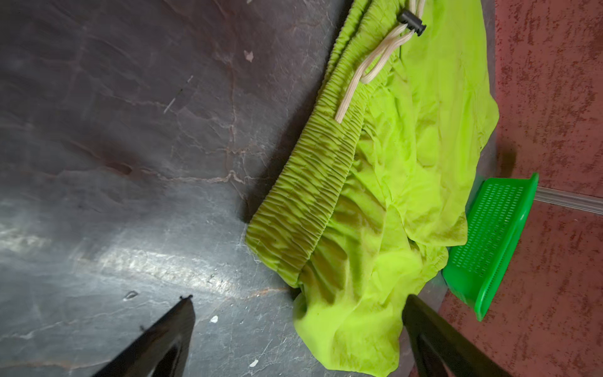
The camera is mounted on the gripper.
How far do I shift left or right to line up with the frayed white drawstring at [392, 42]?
right by 0.077 m

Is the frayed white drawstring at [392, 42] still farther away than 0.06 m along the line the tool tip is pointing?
yes

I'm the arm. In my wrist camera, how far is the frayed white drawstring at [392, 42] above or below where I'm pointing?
up by 0.108 m

